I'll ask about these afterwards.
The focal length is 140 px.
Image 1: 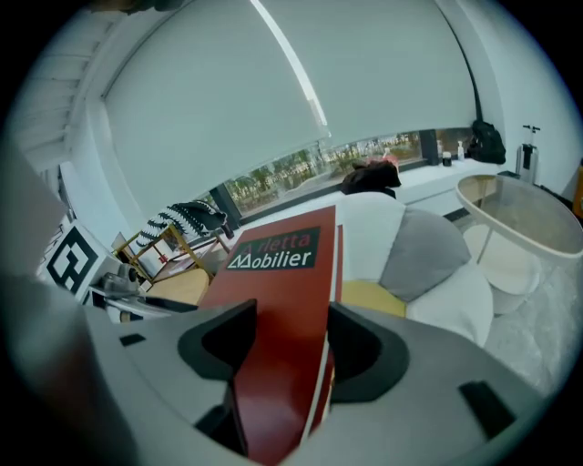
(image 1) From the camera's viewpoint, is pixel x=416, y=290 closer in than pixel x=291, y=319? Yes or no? No.
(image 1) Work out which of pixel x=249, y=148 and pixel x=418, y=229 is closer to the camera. Pixel x=418, y=229.
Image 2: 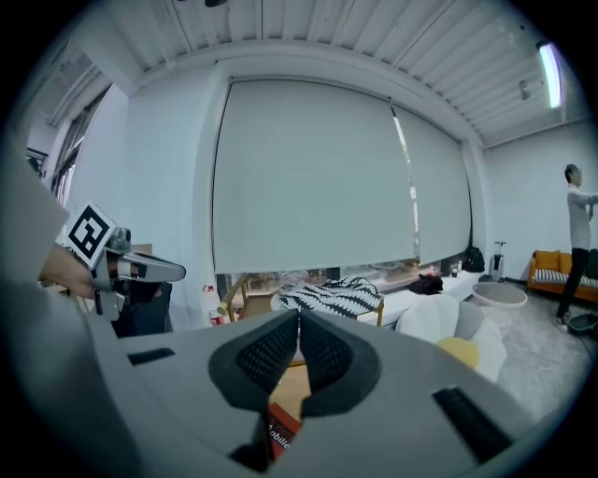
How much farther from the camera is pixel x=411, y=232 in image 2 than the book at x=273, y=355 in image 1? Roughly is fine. 41 inches.
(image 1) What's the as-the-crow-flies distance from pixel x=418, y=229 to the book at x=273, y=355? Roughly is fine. 20 inches.
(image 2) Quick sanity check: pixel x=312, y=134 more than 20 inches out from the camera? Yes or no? Yes.
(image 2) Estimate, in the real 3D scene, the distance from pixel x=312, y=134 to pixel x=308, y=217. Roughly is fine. 27 inches.
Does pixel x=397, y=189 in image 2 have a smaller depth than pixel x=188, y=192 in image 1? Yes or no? No.
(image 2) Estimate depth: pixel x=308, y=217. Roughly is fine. 39 inches.
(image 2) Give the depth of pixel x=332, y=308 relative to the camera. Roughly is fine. 19 inches.
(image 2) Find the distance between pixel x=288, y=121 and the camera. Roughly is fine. 37 inches.
